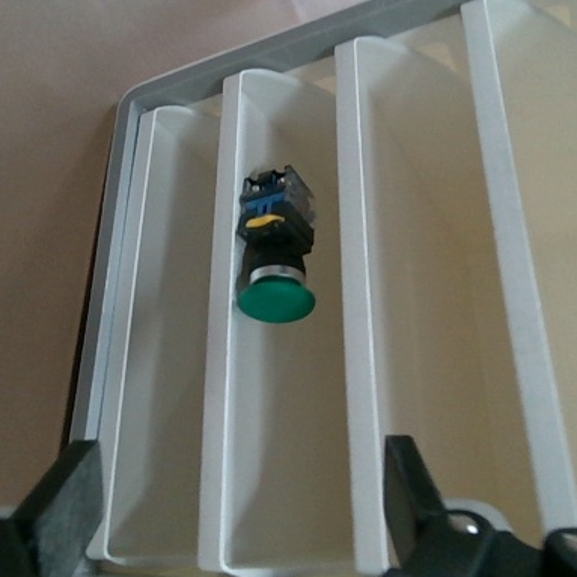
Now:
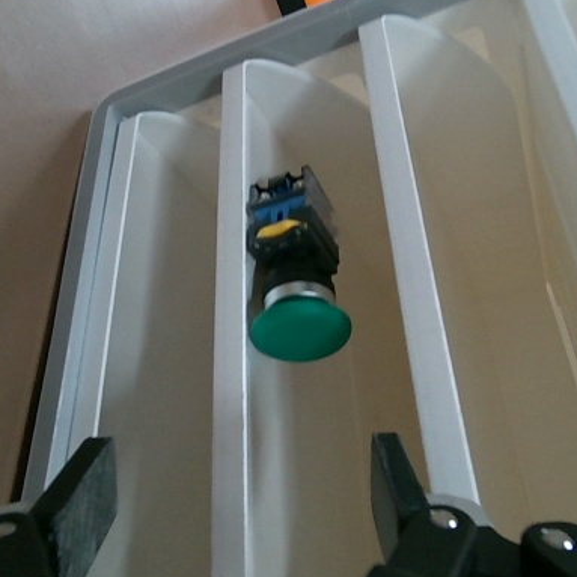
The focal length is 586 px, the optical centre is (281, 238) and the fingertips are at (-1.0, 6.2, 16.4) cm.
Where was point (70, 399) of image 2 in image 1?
[104, 353]
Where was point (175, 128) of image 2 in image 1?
[187, 118]
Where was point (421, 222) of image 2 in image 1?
[364, 224]
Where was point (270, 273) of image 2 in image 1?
[256, 255]
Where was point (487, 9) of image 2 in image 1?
[449, 28]
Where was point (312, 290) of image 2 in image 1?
[286, 272]
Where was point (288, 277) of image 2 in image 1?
[268, 261]
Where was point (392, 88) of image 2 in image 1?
[355, 102]
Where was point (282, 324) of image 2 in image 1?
[261, 298]
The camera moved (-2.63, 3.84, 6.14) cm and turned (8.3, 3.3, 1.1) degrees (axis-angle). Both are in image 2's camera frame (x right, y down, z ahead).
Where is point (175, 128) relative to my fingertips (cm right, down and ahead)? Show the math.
Match in image 1: (187, 118)
Lens distortion: small
With the camera's turn undone = (187, 118) rotated by (-8.3, -3.3, -1.1) degrees = (153, 206)
Parallax in y = 206 − 128 = 78 px
Pixels from centre = 206 − 238 = -32 px
Depth = (focal length × move down − pixels from centre × move ahead) / parallax = (586 × 3.84 − (-32) × 6.14) / 78 = (2250.24 − (-196.48)) / 78 = 2446.72 / 78 = 31.4 cm
Right of the camera = (x − centre x) × depth / focal length = (175 − 281) × 31.4 / 586 = -5.7 cm
Down from the camera = (y − centre y) × depth / focal length = (128 − 238) × 31.4 / 586 = -5.9 cm
From the fingertips = (right, down, depth) − fingertips = (-5.7, -5.9, 31.4) − (-1.0, 6.2, 16.4) = (-4.7, -12.1, 15.0) cm
Is that point where the fingertips would close? no
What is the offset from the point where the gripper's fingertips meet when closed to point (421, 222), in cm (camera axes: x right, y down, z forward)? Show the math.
Match in image 1: (364, 224)
Lens distortion: small
With the camera's turn undone = (364, 224) rotated by (-8.3, -3.3, -1.1) degrees = (331, 308)
Parallax in x = 331 − 421 = -90 px
Pixels from centre = 331 − 281 = 50 px
Depth = (focal length × move right − pixels from centre × move ahead) / parallax = (586 × (-2.63) − 50 × 6.14) / (-90) = (-1541.18 − 307) / (-90) = -1848.18 / (-90) = 20.5 cm
Right of the camera = (x − centre x) × depth / focal length = (421 − 281) × 20.5 / 586 = 4.9 cm
Down from the camera = (y − centre y) × depth / focal length = (222 − 238) × 20.5 / 586 = -0.6 cm
From the fingertips = (right, down, depth) − fingertips = (4.9, -0.6, 20.5) − (-1.0, 6.2, 16.4) = (5.9, -6.8, 4.1) cm
Is that point where the fingertips would close? no
